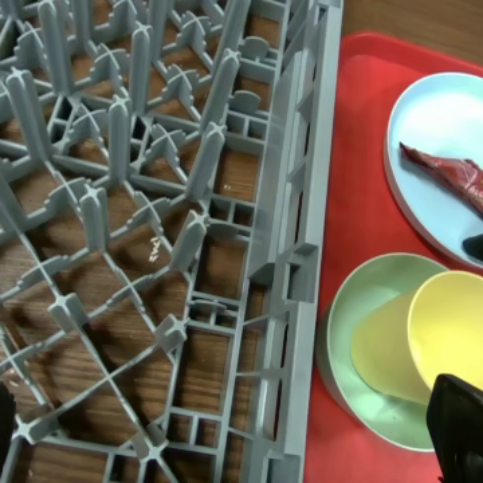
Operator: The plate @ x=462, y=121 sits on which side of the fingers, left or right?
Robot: Right.
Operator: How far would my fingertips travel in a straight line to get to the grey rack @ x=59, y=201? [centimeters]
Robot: ~21.6 centimeters.
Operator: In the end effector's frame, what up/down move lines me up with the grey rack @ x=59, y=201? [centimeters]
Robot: Down by 2.6 centimeters.
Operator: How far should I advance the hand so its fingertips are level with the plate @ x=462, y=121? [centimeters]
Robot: ~33.2 centimeters.
